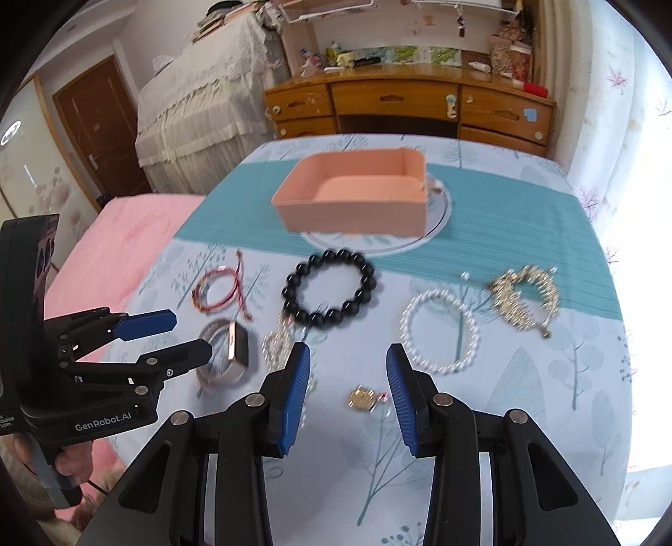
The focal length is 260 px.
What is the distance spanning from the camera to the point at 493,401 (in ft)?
0.529

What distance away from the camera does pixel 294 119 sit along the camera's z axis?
955 millimetres

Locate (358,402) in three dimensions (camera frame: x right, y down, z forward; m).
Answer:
(0.008, 0.084, 0.178)

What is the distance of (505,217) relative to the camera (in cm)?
26.9

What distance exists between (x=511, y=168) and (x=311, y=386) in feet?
1.420

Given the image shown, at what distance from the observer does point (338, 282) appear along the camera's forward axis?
0.252 m

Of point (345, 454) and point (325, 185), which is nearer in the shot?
point (345, 454)

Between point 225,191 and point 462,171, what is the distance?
1.362 feet

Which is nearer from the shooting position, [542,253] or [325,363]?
[325,363]

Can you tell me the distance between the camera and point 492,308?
206 millimetres

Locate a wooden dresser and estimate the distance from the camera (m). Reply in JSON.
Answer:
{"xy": [403, 105], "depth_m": 0.747}

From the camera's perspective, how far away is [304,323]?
0.746 ft

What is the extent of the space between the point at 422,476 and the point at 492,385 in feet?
0.286

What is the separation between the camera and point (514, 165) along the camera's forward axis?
1.106ft

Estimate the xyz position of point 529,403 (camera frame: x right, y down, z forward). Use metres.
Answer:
(0.144, 0.091, 0.151)

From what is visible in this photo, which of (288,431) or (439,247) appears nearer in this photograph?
(288,431)

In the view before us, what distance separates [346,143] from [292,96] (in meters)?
0.707

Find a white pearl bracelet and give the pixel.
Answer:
[439, 332]

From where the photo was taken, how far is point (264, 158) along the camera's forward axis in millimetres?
477

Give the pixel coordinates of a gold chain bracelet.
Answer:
(525, 300)

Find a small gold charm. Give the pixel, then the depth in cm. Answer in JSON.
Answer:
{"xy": [363, 398], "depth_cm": 17.9}
